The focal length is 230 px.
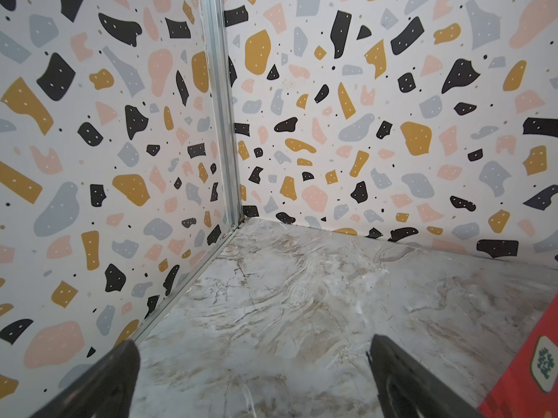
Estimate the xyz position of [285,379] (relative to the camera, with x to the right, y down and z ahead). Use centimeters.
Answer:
(0.7, 17.7, 25.4)

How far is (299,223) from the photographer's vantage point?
56.1cm

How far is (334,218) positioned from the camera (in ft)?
1.734

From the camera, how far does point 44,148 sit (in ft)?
0.747

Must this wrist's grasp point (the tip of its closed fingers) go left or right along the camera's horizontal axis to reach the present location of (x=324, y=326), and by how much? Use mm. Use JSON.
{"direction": "right", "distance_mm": 69}

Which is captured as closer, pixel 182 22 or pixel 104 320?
pixel 104 320

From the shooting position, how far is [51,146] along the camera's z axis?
9.21 inches

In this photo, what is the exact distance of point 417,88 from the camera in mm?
399

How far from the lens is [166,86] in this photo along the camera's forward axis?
0.372 m

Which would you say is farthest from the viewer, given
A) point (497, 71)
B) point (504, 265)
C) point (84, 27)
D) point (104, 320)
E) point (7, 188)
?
point (504, 265)

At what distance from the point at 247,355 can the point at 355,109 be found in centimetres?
40.4

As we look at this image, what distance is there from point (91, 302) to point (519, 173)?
2.149 ft

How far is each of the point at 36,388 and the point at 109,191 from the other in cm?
23.2

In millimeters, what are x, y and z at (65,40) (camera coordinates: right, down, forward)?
(-237, -175, 242)

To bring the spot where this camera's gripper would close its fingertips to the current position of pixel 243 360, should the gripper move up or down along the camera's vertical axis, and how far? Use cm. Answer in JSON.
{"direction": "down", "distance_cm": 11.6}

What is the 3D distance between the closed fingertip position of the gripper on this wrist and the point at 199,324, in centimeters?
26.0

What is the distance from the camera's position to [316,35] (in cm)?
40.7

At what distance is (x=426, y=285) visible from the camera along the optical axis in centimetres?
37.9

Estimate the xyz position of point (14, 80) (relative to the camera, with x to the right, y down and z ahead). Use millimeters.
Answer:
(-257, -117, 205)

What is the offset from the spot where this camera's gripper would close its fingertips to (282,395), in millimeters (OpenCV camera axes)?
(13, 131, 148)

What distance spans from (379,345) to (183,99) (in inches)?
17.48

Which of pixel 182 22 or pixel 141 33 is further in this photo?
pixel 182 22

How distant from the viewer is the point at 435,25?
0.365 metres

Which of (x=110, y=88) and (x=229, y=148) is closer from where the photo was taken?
(x=110, y=88)

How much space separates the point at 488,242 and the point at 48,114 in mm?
674

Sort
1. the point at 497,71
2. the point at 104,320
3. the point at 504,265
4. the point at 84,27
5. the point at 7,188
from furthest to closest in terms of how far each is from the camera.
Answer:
the point at 504,265, the point at 497,71, the point at 104,320, the point at 84,27, the point at 7,188

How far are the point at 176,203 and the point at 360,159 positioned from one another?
0.354 m
